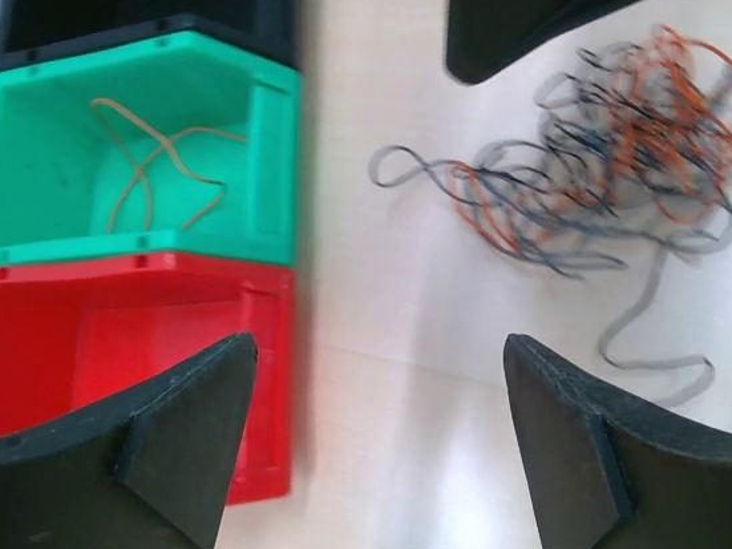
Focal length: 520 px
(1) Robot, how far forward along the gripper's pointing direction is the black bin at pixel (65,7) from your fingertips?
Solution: about 28.9 cm
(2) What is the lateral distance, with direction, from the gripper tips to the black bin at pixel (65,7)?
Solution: left by 22.1 cm
